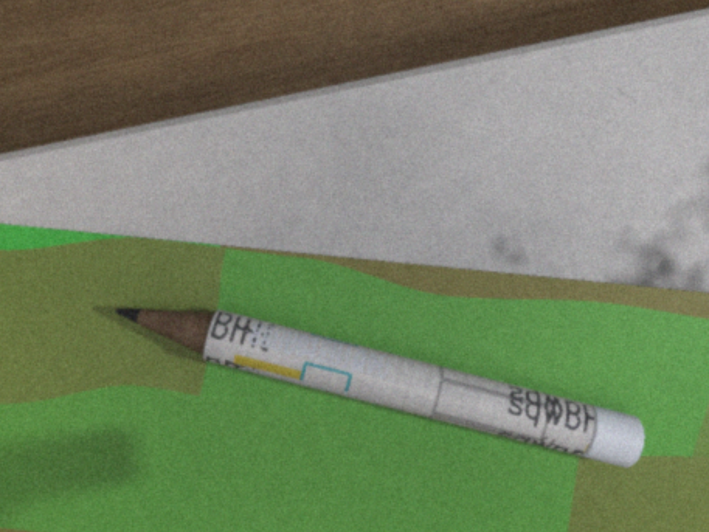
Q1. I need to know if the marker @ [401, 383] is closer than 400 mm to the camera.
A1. yep

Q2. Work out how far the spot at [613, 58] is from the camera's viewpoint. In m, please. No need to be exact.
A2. 0.18 m

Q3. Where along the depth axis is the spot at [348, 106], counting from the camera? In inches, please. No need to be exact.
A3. 7 in

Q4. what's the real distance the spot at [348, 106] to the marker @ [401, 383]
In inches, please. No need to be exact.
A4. 3 in

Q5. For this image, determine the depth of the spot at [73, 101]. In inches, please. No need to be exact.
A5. 32 in

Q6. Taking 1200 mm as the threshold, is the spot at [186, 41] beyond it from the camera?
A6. nope

